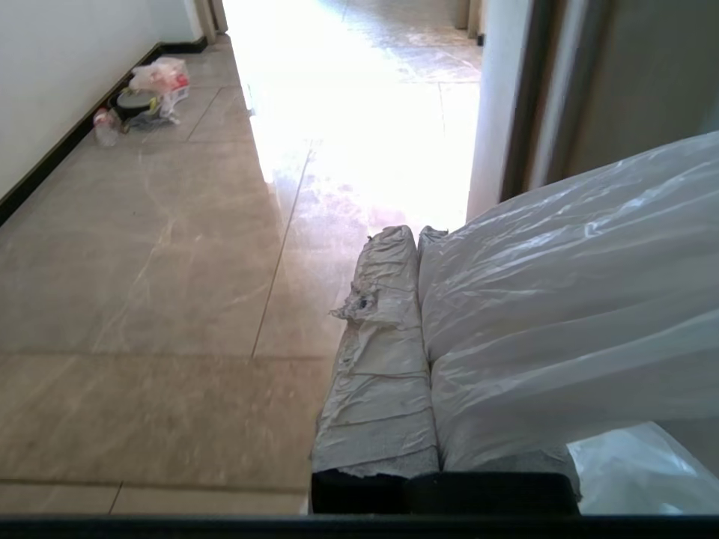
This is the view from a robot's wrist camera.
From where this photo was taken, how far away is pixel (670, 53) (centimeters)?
25.6

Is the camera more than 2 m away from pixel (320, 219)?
No

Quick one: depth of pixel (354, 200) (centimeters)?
126.2

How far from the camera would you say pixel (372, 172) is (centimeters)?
135.3

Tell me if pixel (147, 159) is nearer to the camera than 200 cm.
Yes

